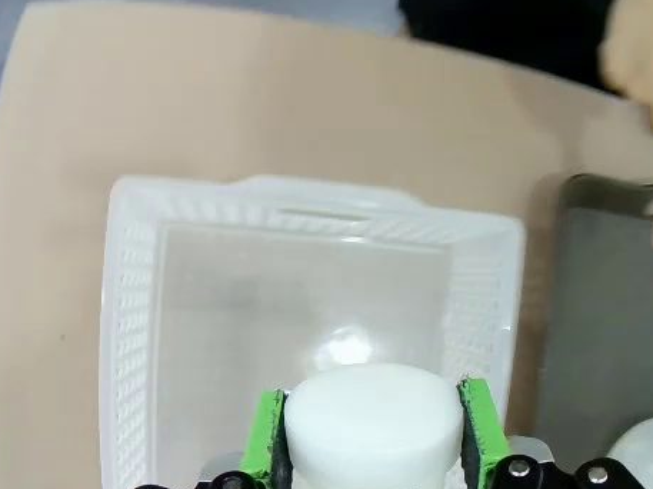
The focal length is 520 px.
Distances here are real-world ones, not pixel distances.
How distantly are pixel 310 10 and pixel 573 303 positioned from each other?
1.008 meters

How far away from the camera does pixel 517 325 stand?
34.1cm

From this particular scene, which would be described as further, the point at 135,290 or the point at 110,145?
the point at 110,145

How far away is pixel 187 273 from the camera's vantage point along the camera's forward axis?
31.2cm

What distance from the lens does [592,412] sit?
0.347m

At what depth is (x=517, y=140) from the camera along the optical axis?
347 mm

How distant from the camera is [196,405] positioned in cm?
31.0

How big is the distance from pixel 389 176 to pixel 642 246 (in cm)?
21.5

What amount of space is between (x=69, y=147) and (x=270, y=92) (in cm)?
13.7

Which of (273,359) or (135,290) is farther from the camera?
(273,359)

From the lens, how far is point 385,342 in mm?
328

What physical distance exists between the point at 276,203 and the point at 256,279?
0.078 metres

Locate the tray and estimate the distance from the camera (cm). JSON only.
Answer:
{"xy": [639, 351], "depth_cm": 35.6}

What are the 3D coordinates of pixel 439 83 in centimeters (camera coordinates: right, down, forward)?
(7.7, -11.2, 34.1)

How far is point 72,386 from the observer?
0.979ft

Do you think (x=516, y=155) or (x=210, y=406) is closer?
(x=210, y=406)

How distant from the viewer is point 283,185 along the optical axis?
0.246 m

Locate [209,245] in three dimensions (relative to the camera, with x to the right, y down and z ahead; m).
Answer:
(-0.072, 0.000, 0.315)
